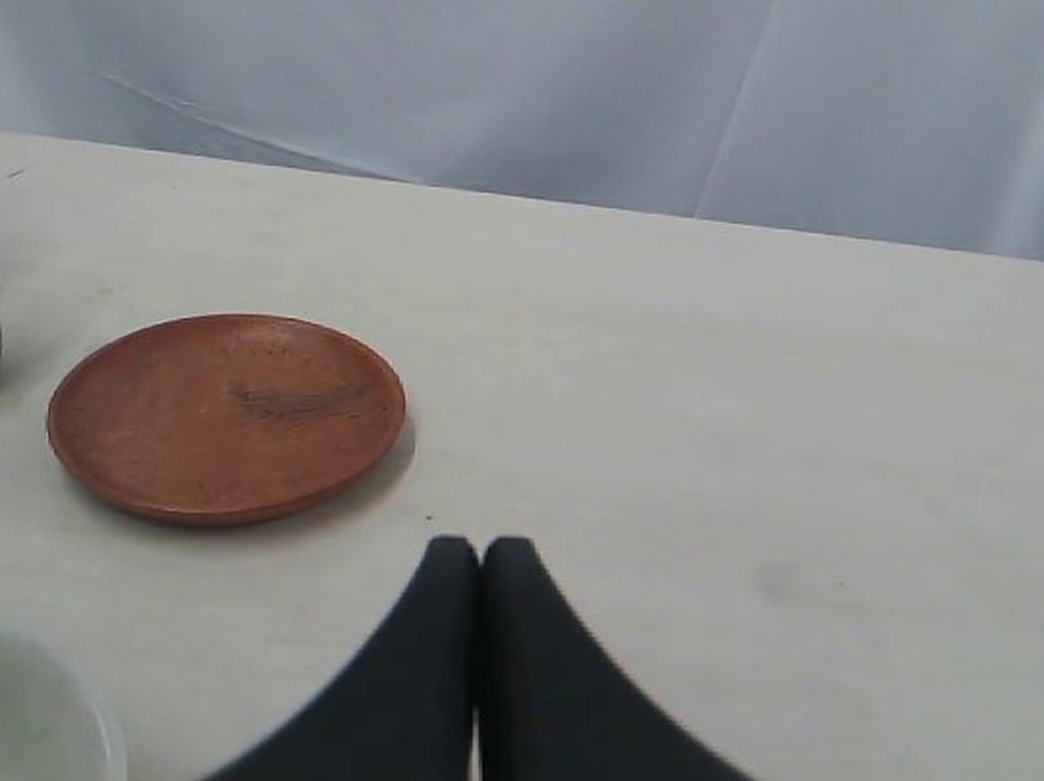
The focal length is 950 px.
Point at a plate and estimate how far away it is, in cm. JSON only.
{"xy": [224, 417], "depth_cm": 43.0}
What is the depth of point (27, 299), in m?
0.515
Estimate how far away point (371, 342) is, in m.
0.504
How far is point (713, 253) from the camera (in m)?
0.625
